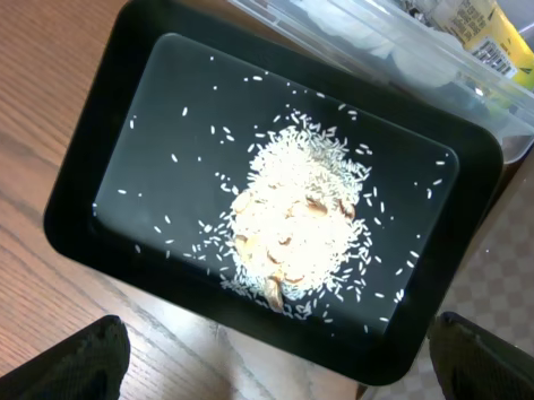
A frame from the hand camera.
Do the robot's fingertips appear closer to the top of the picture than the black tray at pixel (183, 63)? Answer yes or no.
No.
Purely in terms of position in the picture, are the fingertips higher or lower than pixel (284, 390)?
Higher.
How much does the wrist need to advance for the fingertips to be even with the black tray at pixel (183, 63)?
8.9 in forward.
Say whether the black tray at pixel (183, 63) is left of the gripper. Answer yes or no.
yes
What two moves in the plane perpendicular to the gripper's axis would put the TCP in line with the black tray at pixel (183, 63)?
2.7 in left, 1.8 in up.
